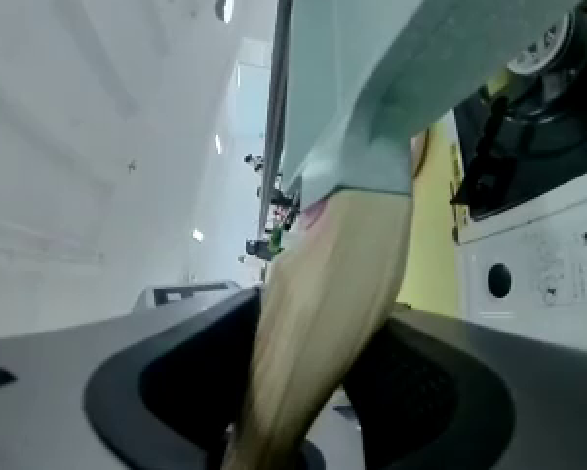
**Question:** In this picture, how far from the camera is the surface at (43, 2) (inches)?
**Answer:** approximately 75.8 in

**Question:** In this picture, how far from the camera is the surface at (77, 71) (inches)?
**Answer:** approximately 116.0 in

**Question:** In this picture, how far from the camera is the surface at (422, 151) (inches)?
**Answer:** approximately 17.7 in

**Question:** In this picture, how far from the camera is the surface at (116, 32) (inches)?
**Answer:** approximately 130.2 in

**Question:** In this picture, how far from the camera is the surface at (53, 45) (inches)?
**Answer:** approximately 93.5 in

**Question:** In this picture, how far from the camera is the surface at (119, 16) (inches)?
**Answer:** approximately 126.2 in

